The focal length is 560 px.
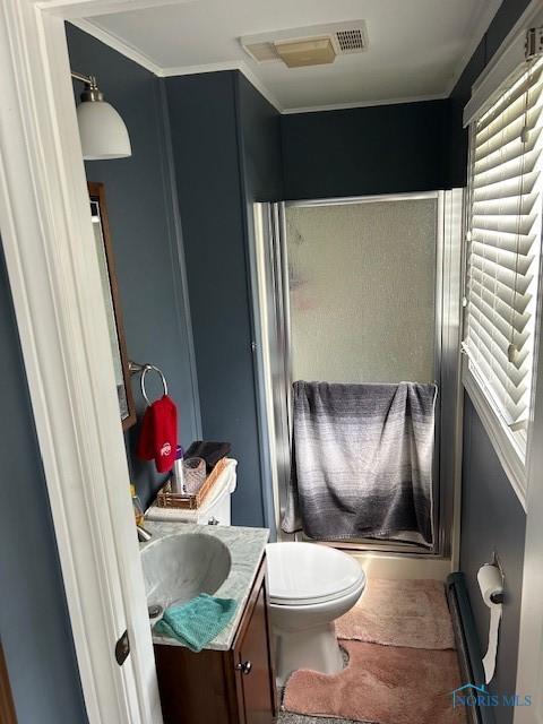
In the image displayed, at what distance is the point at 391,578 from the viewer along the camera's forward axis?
275 cm

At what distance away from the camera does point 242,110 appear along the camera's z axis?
2111 millimetres

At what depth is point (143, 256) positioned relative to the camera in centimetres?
194

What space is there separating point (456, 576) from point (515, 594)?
118 centimetres

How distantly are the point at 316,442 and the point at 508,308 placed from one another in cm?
136

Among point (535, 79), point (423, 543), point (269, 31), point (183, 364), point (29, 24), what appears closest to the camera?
point (29, 24)

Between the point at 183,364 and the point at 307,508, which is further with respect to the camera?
the point at 307,508

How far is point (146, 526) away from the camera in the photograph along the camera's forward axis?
1.77 metres

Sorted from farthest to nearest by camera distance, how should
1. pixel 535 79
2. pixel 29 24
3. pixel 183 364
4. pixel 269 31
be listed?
pixel 183 364
pixel 269 31
pixel 535 79
pixel 29 24

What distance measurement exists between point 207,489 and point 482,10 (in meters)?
1.77

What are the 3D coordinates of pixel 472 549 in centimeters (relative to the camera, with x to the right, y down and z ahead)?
(79, 73, 220)

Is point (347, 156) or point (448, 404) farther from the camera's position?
point (347, 156)

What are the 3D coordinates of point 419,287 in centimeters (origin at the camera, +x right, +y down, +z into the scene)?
(64, -32, 244)

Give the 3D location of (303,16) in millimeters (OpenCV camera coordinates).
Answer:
(94, -1012, 1643)

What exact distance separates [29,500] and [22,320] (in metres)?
0.30

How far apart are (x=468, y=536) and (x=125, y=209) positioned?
1.82m

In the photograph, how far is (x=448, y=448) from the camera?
247cm

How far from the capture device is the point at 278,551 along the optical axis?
89.4 inches

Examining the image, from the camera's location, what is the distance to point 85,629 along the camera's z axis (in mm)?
1002

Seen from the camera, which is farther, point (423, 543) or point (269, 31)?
point (423, 543)

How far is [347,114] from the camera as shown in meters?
2.84

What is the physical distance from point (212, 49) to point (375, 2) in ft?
1.86

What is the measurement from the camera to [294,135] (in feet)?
9.59
